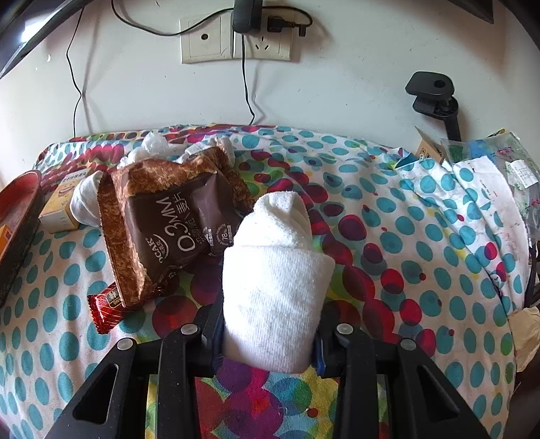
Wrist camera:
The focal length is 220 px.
[request] Estimate how far from the lens the surface at (125,239) is.
[reply] About 4.8 inches
[request] Estimate the distance between the camera and the surface at (228,266).
[reply] About 3.6 inches
[request] Is the rolled white sock located at (274,275) nearer to the point the photo was taken from than the brown bag located at (175,218)?
[reply] Yes
[request] Depth estimate for the surface at (224,341), please.
[reply] About 3.1 inches
[request] Do you think the surface at (241,395) or the dotted cloth located at (391,211) is closer to the camera?
[reply] The surface at (241,395)
[request] What's the range from the camera to the surface at (388,213)?
[reply] About 8.1 inches
[request] Length of the straight line joining the rolled white sock located at (274,275) and the dotted cloth located at (391,211)?
[reply] About 7.2 inches
[request] Now determine: the surface at (256,188) or the surface at (212,265), which is farther from the camera?
[reply] The surface at (256,188)
